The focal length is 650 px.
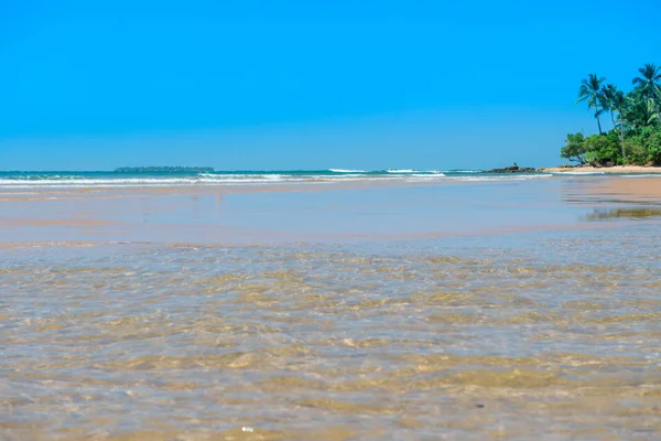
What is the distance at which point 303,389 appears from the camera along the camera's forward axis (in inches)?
117

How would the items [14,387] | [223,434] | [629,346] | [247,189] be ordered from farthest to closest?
[247,189], [629,346], [14,387], [223,434]

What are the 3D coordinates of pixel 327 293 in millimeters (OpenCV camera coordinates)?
(-22, 587, 5219)

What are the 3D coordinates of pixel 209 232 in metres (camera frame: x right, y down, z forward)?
(-2.01, 0.19, 10.86)

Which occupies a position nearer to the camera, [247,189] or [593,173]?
[247,189]

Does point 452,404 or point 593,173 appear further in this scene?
point 593,173

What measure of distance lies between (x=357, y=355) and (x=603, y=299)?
2.37 metres

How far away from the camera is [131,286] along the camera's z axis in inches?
222

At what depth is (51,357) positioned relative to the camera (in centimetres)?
348

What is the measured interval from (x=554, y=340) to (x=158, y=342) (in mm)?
2302

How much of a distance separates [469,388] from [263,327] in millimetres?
1554

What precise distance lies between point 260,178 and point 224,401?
6435cm

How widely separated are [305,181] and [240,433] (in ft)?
166

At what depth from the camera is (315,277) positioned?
238 inches

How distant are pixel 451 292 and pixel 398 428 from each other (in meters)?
2.78

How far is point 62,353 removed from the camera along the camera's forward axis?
3.56m

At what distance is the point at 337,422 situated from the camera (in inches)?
102

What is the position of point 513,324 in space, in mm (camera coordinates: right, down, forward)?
(1168, 663, 4148)

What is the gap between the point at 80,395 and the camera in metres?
2.91

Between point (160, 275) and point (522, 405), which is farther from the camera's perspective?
point (160, 275)

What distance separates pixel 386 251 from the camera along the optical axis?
7969 millimetres

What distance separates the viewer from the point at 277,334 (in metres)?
3.96

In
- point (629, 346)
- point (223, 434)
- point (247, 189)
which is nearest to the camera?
point (223, 434)
